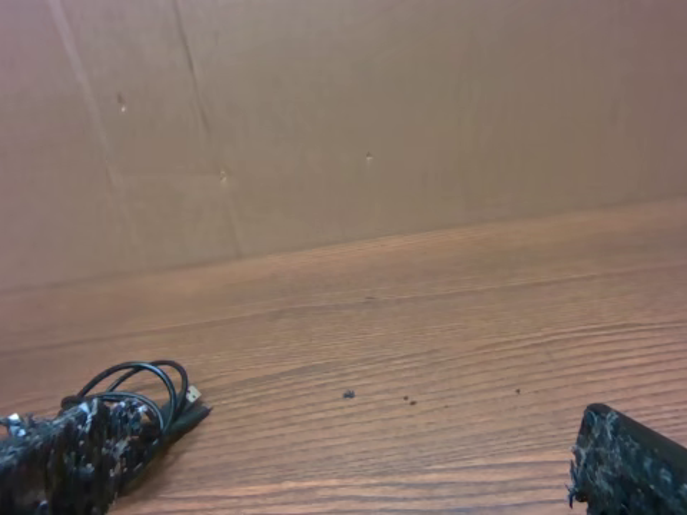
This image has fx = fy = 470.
viewer distance to pixel (431, 188):
61 centimetres
depth of pixel (431, 229):
64 centimetres
more remote of pixel (168, 183) and pixel (463, 336):
pixel (168, 183)
camera-to-pixel (468, 478) distance:
28 centimetres
lens-to-pixel (387, 228) distance:
64 centimetres
